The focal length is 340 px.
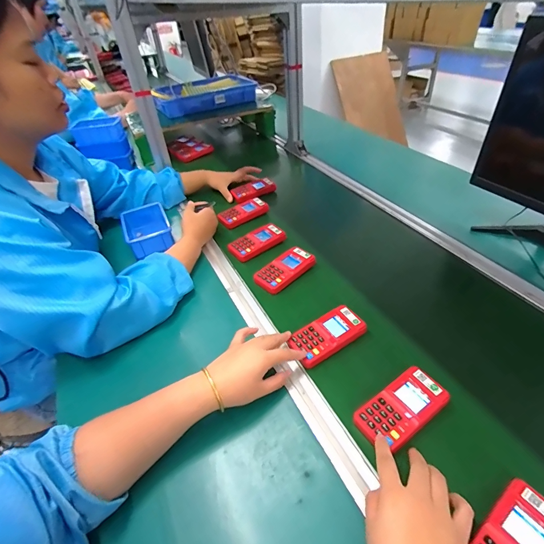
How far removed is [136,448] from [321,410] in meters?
0.232

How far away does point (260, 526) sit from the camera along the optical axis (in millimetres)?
380

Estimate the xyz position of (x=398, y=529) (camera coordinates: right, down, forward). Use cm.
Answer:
(11.9, 24.0, 31.5)

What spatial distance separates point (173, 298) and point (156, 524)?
1.062 feet

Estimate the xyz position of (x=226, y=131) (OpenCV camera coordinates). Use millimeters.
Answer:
(-192, -594, 1440)

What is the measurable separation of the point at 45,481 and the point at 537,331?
2.685ft

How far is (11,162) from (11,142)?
5.2 cm

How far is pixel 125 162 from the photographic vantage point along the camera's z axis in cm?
113.6

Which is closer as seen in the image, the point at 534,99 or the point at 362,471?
the point at 362,471

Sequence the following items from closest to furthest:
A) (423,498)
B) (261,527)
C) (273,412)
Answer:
1. (423,498)
2. (261,527)
3. (273,412)

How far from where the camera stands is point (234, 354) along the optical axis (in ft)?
1.530

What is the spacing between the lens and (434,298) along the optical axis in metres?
0.816

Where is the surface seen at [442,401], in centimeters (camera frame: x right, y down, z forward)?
(22.2, 16.7, 43.5)

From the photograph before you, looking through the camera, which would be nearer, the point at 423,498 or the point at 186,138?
the point at 423,498

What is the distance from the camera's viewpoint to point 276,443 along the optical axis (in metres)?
0.425

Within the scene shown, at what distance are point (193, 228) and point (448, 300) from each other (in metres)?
0.598

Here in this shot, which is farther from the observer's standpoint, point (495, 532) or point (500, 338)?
point (500, 338)

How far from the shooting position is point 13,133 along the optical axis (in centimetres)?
50.4

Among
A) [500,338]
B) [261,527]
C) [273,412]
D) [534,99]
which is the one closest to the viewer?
[261,527]

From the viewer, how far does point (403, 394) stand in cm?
45.2

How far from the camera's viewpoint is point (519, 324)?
68.1 centimetres

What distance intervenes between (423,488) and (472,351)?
1.630ft

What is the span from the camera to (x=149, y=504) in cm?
39.7
